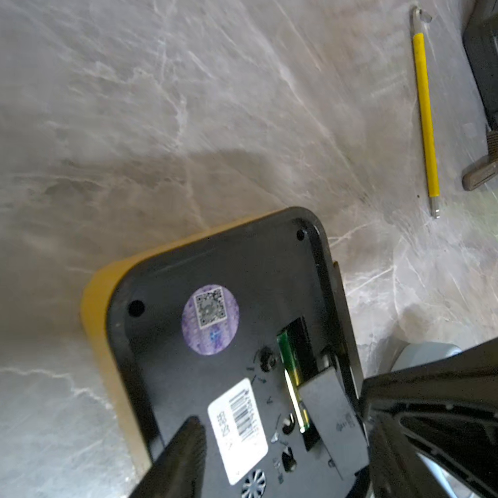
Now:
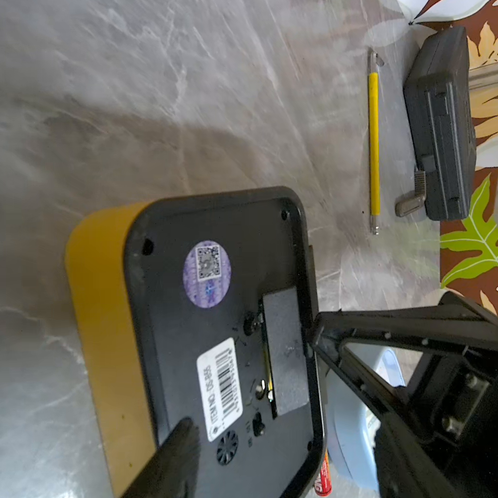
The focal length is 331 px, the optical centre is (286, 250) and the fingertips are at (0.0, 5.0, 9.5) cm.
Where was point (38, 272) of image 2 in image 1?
[58, 332]
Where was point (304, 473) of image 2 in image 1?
out of view
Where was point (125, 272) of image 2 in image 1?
[110, 343]
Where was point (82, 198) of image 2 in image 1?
[92, 255]
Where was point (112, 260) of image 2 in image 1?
[102, 327]
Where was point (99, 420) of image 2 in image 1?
[133, 458]
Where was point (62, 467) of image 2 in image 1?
out of view
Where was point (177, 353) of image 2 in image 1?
[182, 405]
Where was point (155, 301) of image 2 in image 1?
[150, 360]
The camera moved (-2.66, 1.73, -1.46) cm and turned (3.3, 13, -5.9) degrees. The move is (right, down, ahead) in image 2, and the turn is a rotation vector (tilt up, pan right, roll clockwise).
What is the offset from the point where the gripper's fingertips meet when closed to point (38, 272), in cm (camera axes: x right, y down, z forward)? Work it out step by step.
In image 1: (58, 332)
Lens distortion: small
With the camera's turn undone = (58, 332) rotated by (-3.3, -13, 5.9) degrees = (-93, 339)
Disparity in x = -93 - 38 = -131 px
Pixels from centre = -93 - 286 = -379 px
Depth = (focal length · move right - pixels from centre · move ahead) / disparity = (331 · (-2.66) - (-379) · (-1.46)) / (-131) = (-880.46 - 553.34) / (-131) = -1433.8 / (-131) = 10.9 cm
Right of the camera = (x - centre x) · depth / focal length = (38 - 286) · 10.9 / 331 = -8.2 cm
Down from the camera = (y - centre y) · depth / focal length = (272 - 250) · 10.9 / 331 = 0.7 cm
Offset = (right, down, depth) - fingertips = (-8.2, 0.7, 10.9) - (0.0, 5.0, 9.5) = (-8.2, -4.3, 1.4) cm
Is that point where the fingertips would close? no
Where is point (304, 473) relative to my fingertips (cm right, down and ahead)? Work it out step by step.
In image 1: out of view, so can't triangulate
Depth ≈ 16.8 cm
Right of the camera ≈ 0.9 cm
Down from the camera ≈ 10.6 cm
Offset = (right, down, depth) - fingertips = (0.9, 10.6, 16.8) - (0.0, 5.0, 9.5) = (0.9, 5.6, 7.3) cm
Is that point where the fingertips would close? no
